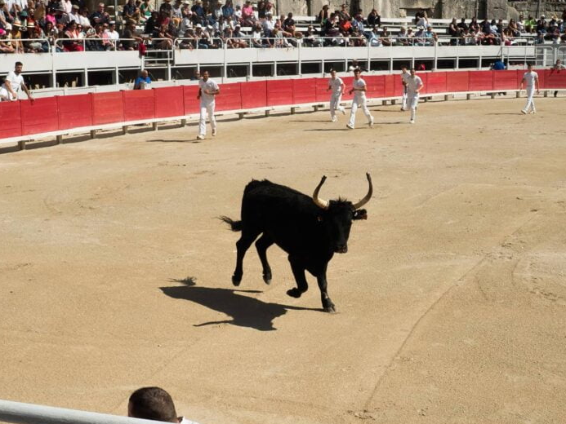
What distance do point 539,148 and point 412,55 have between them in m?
19.5

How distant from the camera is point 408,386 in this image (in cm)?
715

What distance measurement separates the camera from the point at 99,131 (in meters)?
24.0

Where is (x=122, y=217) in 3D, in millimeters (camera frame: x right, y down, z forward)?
(-2367, 79, 13496)

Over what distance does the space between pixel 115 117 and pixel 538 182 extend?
1193cm

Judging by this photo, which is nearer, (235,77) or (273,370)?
(273,370)

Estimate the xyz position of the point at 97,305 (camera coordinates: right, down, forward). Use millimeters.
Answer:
(-1884, 951, 9308)

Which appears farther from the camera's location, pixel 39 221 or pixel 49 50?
pixel 49 50

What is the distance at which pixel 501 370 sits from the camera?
7.43 meters

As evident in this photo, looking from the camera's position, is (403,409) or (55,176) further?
(55,176)

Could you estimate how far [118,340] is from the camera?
325 inches

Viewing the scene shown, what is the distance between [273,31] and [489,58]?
12.9 metres

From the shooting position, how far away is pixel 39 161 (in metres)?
19.2

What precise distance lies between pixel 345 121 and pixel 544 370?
20.1 metres

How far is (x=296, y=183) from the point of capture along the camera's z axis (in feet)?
52.7

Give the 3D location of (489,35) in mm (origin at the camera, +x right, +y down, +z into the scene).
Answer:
(9600, -8212, 42529)

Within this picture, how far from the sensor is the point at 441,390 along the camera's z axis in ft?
23.1

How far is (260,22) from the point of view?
34.6m

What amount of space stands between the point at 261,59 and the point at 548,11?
2162 centimetres

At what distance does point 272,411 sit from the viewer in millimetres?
6664

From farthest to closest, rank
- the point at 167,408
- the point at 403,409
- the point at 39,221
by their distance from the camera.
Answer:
the point at 39,221 > the point at 403,409 > the point at 167,408

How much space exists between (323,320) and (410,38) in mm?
32190

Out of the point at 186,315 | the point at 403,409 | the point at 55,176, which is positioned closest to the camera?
the point at 403,409
